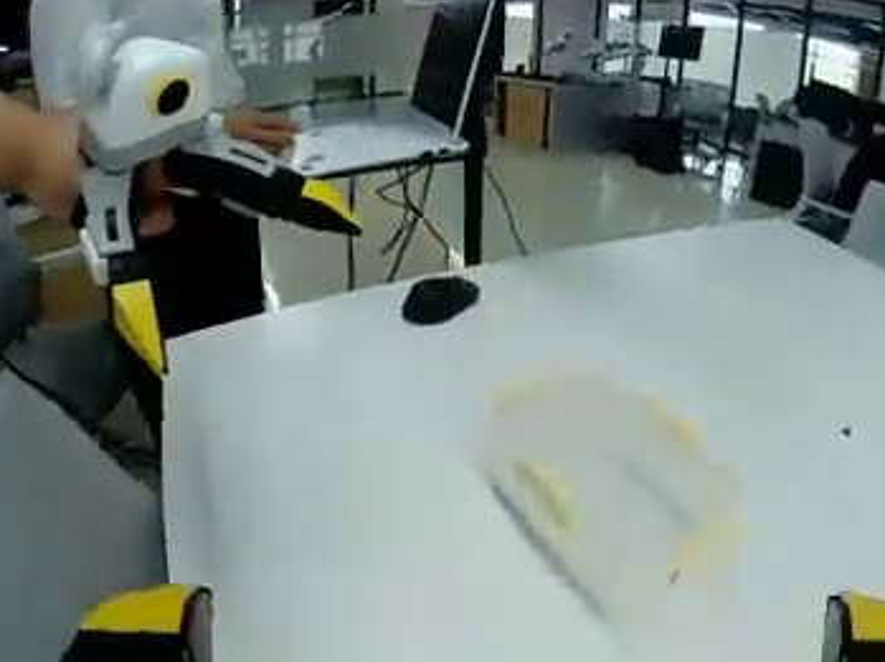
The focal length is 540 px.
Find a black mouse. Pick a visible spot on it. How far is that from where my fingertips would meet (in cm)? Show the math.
Where the fingertips would meet: at (551, 554), depth ≈ 12.8 cm
Black mouse: at (439, 300), depth ≈ 61.8 cm
Ahead = object depth - fingertip depth = 61.8 - 12.8 = 49.0 cm
Right of the fingertips ≈ -8.9 cm
Down from the fingertips ≈ -9.7 cm
Straight-line distance = √(ahead² + right² + down²) = √(49.0² + (-8.9)² + (-9.7)²) = 50.7 cm
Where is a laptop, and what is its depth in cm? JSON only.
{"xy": [381, 123], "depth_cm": 91.6}
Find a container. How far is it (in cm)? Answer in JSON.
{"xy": [609, 480], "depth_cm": 41.0}
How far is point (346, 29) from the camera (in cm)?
472.5
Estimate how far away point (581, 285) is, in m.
0.713
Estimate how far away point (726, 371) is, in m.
0.548
